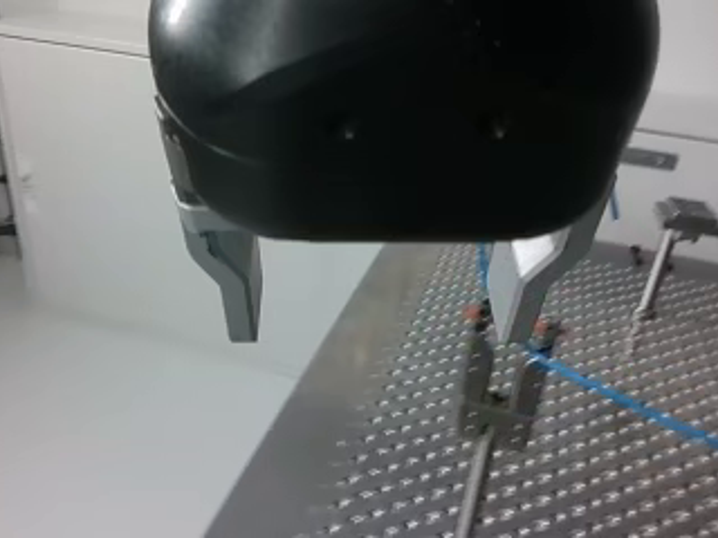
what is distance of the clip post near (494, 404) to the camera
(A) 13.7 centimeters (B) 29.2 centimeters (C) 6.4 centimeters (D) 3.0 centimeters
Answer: B
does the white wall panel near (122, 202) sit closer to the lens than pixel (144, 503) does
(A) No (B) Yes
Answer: A
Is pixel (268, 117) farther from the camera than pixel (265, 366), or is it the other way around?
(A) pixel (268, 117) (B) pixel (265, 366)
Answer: B
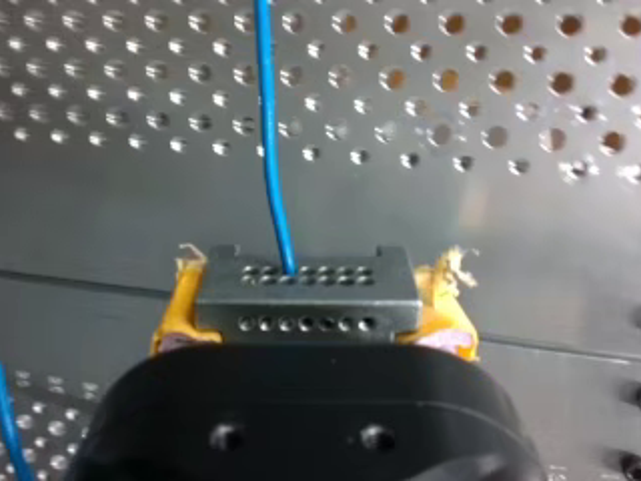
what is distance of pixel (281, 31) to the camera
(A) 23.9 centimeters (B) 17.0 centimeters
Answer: A
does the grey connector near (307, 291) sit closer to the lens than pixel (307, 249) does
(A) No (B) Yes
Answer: B
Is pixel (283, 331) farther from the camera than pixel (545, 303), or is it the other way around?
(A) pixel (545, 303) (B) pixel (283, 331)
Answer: A
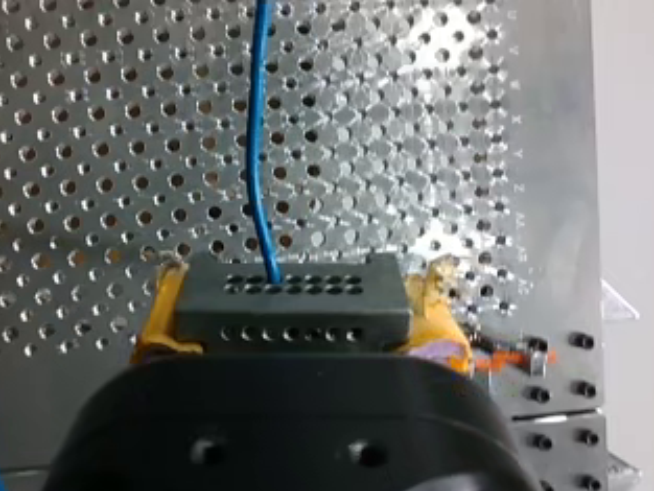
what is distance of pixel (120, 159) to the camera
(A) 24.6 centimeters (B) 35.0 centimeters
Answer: B
